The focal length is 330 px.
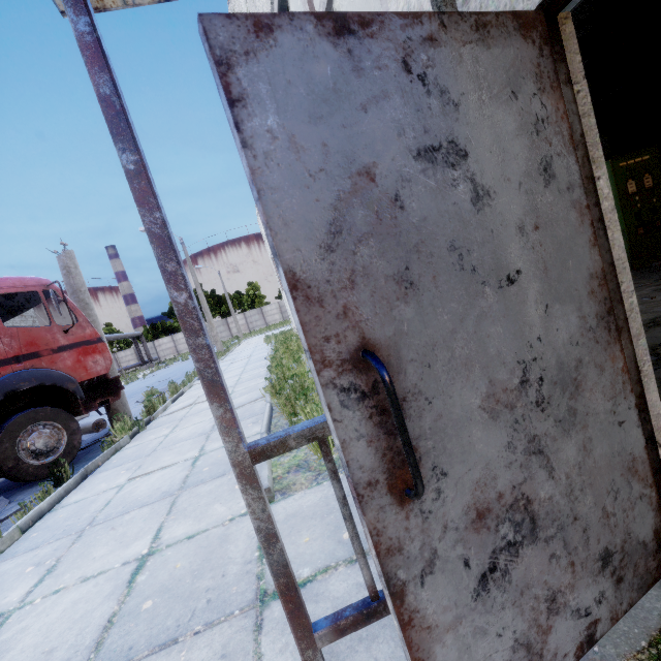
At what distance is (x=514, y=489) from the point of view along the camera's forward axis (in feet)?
3.48

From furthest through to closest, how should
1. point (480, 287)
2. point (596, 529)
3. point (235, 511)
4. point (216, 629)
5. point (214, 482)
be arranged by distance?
point (214, 482) > point (235, 511) > point (216, 629) > point (596, 529) > point (480, 287)

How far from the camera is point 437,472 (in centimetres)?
96

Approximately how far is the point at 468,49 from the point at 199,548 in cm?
336

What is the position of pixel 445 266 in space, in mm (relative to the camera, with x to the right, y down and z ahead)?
(344, -190, 986)

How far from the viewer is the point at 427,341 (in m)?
0.96

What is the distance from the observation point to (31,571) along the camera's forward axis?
10.0 ft

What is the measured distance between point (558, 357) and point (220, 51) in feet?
4.38

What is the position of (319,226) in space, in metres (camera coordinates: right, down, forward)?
(-0.03, -0.27, 0.85)

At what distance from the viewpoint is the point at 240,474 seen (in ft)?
4.32

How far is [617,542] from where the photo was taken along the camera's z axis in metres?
1.22

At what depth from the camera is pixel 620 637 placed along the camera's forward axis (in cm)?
125

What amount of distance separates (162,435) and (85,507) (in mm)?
2399

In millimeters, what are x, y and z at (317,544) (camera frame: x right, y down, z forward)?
(-87, 1450, 2236)

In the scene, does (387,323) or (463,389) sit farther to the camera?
(463,389)

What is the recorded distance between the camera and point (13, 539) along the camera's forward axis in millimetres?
3799

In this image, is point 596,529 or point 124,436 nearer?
point 596,529

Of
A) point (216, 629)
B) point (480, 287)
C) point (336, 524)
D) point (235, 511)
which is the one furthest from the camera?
point (235, 511)

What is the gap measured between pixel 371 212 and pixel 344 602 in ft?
6.44

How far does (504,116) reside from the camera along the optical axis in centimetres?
108

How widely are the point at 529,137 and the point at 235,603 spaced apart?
2.73 metres

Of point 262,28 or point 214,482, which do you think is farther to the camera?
point 214,482

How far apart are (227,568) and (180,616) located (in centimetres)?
35
